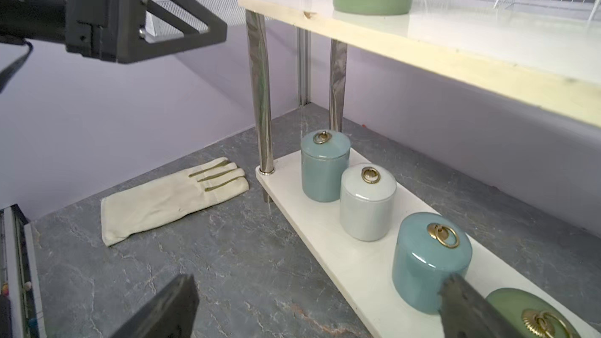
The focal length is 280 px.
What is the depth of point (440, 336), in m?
0.30
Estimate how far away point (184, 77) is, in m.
0.67
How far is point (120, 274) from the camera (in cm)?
42.5
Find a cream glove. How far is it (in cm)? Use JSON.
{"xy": [153, 204], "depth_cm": 52.8}
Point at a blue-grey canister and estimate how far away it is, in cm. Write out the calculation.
Location: (325, 144)
Opposite edges: (325, 130), (325, 201)
Apparent size = 201 - 130 = 71 px
Physical size ≈ 10.9 cm
Depth = focal length * physical size / apparent size = 280 * 10.9 / 71 = 43.0 cm
